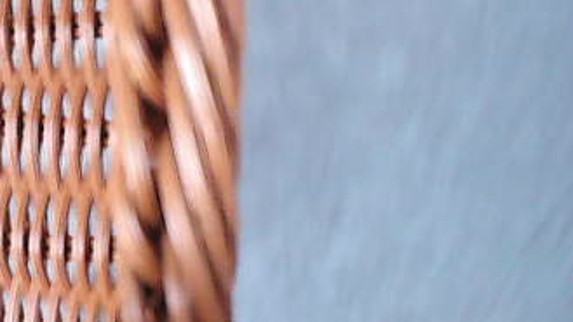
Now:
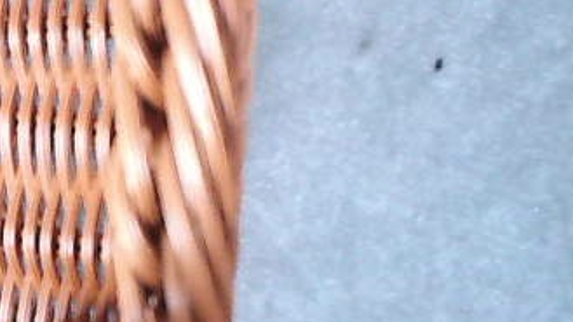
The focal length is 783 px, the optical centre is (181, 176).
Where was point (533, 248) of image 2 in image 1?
[267, 282]
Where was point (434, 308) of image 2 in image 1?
hidden
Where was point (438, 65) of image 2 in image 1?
hidden
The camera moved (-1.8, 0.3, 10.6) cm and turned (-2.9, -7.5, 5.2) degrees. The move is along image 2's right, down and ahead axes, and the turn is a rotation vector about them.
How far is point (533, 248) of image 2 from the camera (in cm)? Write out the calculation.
Same point in image 1: (267, 282)
Lens distortion: small
Corrected for the turn = (267, 282) rotated by (2.9, 7.5, -5.2) degrees = (380, 231)
Disparity in x = 380 − 533 = -153 px
Pixels from centre = 380 − 181 = 199 px
Depth = (focal length × move right − pixels from centre × move ahead) / disparity = (783 × (-1.8) − 199 × 10.6) / (-153) = (-1409.4 − 2109.4) / (-153) = -3518.8 / (-153) = 23.0 cm
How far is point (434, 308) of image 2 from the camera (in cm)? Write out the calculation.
Same point in image 1: hidden, so can't triangulate
Depth by eye ≈ 23.9 cm
